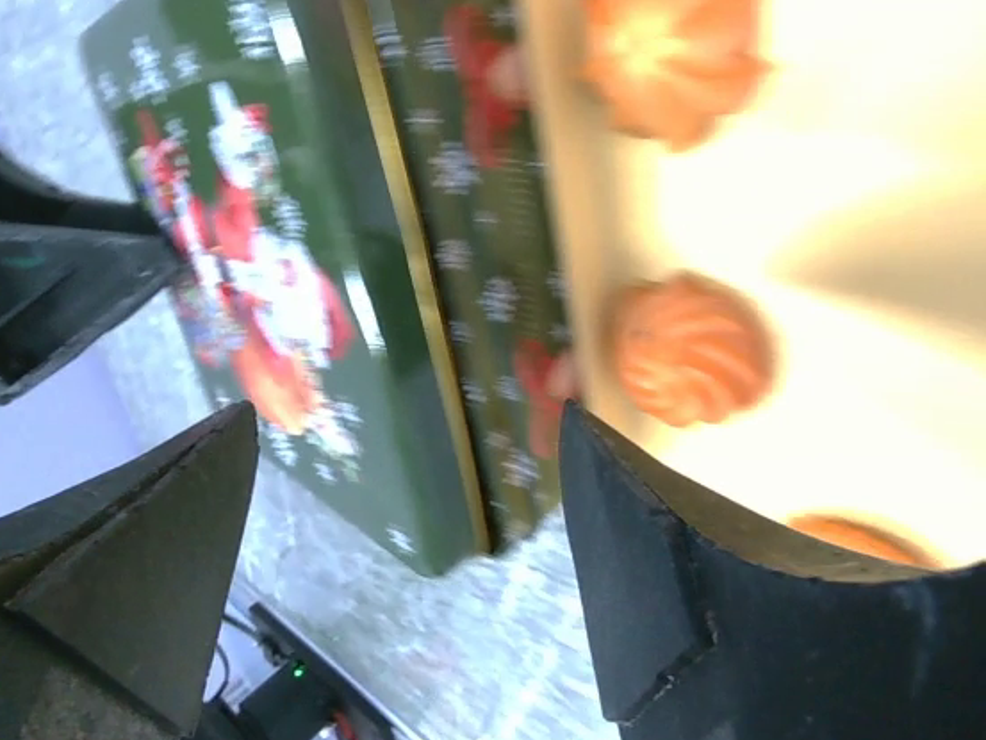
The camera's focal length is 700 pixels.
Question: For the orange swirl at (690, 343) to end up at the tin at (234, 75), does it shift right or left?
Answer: left

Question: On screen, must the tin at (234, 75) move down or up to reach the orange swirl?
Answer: down

